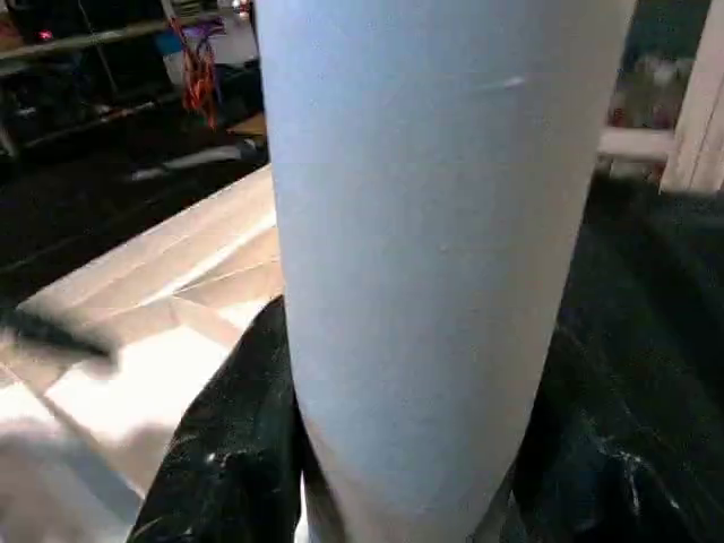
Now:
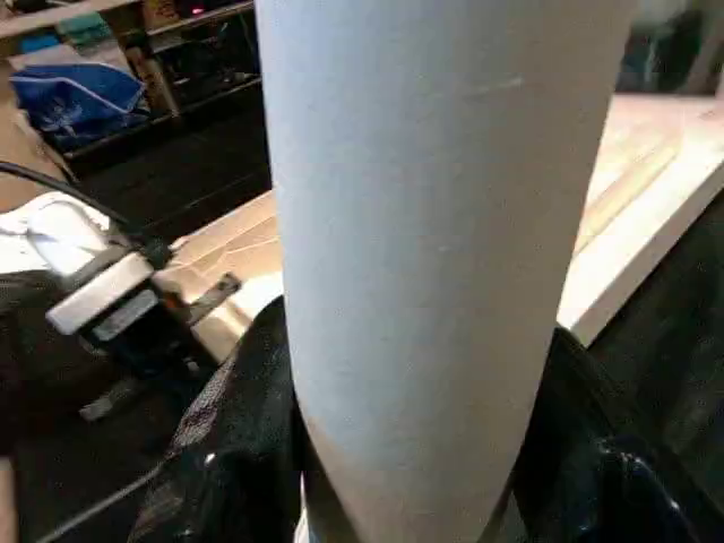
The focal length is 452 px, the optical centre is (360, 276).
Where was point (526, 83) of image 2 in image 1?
on the gripper
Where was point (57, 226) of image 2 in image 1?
out of view
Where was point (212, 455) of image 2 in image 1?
on the gripper
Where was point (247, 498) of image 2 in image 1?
on the gripper
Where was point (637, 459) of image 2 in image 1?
on the gripper
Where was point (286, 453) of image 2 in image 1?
on the gripper
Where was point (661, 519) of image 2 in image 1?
on the gripper
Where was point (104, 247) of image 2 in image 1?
out of view
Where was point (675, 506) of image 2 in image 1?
on the gripper
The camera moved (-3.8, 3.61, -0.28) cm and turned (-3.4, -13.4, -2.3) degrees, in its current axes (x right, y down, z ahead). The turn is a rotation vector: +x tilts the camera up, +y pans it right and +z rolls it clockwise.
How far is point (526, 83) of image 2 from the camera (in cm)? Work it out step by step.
Same point in image 1: it moves with the camera, so can't triangulate
Estimated depth ≈ 4.3 cm
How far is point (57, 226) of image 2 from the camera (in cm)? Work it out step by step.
Same point in image 1: out of view, so can't triangulate
Estimated depth ≈ 26.3 cm
